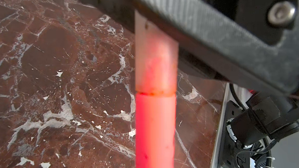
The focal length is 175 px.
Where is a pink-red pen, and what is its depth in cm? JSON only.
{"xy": [154, 144], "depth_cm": 5.9}
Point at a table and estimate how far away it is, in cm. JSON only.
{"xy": [28, 74], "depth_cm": 26.9}
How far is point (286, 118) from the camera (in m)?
0.294
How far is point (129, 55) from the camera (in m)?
0.409
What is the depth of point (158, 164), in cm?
6.0
